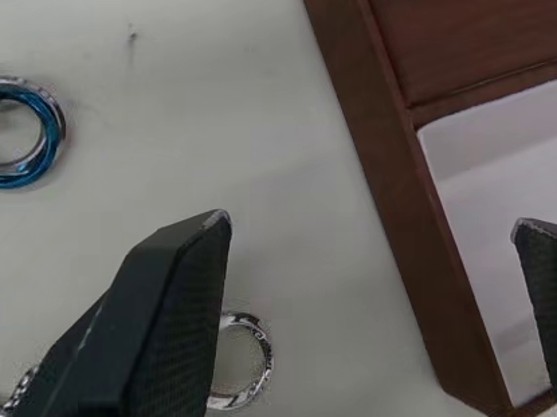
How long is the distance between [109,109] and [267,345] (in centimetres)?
6.3

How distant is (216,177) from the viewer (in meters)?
0.123

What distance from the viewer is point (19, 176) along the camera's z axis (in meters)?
0.113

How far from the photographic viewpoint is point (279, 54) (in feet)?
0.427

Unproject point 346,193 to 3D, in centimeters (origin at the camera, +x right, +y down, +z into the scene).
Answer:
(1.7, -0.4, 13.0)

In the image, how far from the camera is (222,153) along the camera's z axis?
0.124m

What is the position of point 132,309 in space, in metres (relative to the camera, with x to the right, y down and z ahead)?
(-0.018, 0.012, 0.068)

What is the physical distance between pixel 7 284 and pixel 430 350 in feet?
0.310

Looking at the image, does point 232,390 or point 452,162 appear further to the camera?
point 452,162

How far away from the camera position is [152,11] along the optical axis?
12.5cm

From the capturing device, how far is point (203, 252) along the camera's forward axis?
0.092 meters

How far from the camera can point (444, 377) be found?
12.3cm

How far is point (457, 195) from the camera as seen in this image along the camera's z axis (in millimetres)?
135

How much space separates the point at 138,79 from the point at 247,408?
0.076 metres

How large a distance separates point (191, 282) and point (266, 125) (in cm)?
5.6

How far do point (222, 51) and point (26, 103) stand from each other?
44mm

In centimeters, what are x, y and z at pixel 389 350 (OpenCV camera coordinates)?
(2.7, 3.5, 12.7)

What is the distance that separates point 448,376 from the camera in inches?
4.74

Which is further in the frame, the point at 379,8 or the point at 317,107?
the point at 317,107
